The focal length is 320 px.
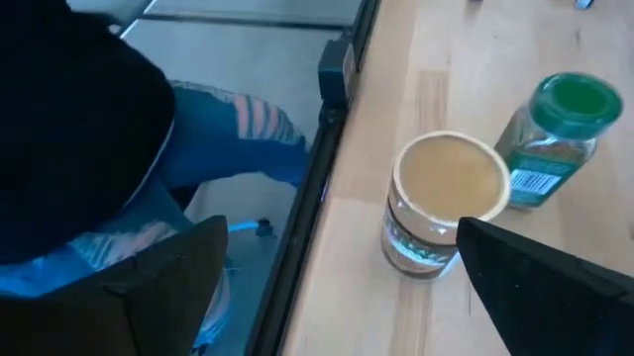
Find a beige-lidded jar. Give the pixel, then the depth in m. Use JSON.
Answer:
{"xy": [442, 202], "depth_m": 0.159}

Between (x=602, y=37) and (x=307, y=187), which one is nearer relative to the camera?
(x=307, y=187)

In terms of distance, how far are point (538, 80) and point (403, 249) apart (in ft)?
0.896

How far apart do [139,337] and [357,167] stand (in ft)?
0.847

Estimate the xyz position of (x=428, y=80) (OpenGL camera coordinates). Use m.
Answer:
(0.126, 0.107, -0.357)

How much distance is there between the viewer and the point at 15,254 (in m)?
0.341

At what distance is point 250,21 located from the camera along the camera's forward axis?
192.2 centimetres

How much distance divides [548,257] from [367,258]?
0.625 feet

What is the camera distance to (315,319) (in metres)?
0.238

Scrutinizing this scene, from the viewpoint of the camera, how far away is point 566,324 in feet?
0.219

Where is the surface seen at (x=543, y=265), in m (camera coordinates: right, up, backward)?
(0.052, -0.020, -0.072)

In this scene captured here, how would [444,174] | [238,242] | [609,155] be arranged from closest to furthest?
[444,174] → [609,155] → [238,242]

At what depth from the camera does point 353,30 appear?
1.369 feet

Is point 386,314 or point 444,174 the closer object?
point 444,174

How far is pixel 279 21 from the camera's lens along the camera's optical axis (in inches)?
74.38

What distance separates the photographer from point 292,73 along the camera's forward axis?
5.313ft

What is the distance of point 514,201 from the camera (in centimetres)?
25.4

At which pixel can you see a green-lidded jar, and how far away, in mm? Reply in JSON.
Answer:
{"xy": [555, 129], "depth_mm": 188}

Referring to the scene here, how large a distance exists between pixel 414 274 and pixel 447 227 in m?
0.095
